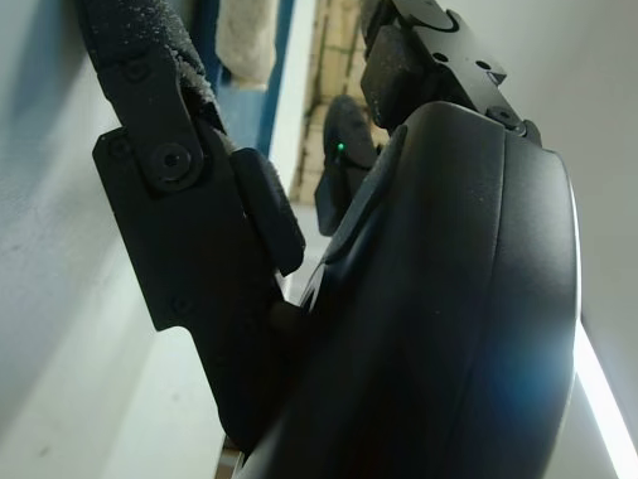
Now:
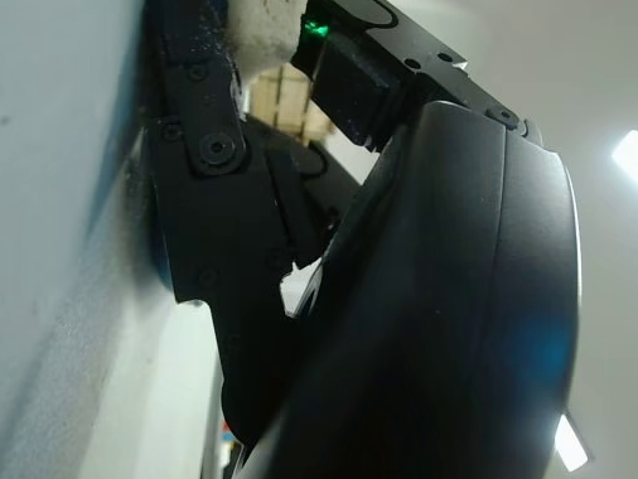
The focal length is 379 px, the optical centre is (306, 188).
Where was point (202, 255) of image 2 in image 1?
moved
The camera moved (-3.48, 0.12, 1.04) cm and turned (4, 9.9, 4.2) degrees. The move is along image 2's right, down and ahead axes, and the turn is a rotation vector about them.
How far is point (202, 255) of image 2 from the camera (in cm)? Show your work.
Same point in image 1: it moved, so can't triangulate
Estimated depth ≈ 7.3 cm
